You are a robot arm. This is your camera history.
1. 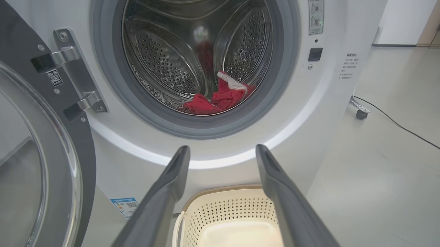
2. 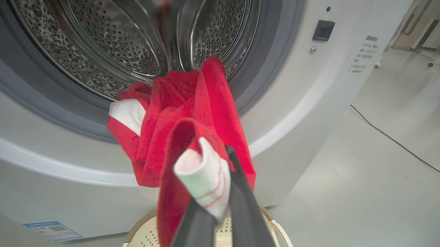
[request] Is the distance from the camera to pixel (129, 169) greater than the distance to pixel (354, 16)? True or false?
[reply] true
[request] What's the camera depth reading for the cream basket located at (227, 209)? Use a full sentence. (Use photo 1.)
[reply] The z-distance from the camera to the cream basket located at (227, 209) is 45.2cm.
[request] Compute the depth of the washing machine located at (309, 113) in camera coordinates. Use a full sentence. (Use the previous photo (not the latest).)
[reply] The distance from the camera to the washing machine located at (309, 113) is 32.0cm.
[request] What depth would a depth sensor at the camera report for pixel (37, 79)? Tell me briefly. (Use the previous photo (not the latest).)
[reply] The distance between the lens and pixel (37, 79) is 17.7cm.
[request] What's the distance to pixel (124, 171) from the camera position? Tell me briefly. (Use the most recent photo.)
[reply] From the lens, pixel (124, 171) is about 27.2cm away.
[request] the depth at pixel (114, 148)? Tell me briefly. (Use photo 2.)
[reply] Looking through the camera, pixel (114, 148) is about 23.4cm away.
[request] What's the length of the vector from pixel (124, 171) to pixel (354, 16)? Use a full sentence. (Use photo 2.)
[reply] A straight line from pixel (124, 171) to pixel (354, 16) would be 36.2cm long.
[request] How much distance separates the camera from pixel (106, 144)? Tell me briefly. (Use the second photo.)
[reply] By my estimate, pixel (106, 144) is 22.8cm from the camera.
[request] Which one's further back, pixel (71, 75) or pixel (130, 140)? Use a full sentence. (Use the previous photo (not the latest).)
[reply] Between pixel (71, 75) and pixel (130, 140), the greater distance from the camera belongs to pixel (130, 140).
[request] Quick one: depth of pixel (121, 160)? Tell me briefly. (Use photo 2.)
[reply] The depth of pixel (121, 160) is 25.3cm.
